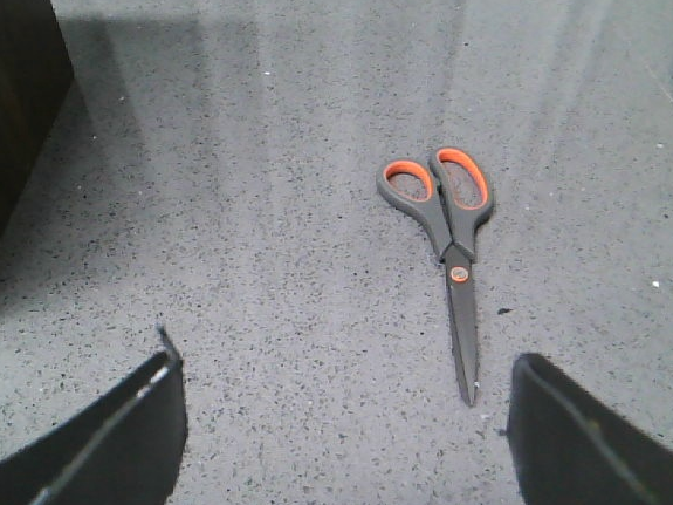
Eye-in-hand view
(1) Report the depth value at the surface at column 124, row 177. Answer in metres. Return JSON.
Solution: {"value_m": 0.403}
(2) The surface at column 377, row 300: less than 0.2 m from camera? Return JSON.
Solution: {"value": false}
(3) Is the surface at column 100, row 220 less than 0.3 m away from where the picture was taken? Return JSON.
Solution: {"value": false}
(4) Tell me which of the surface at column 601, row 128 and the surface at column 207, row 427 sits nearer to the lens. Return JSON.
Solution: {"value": "surface at column 207, row 427"}
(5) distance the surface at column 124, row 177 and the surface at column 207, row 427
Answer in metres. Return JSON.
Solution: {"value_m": 0.198}
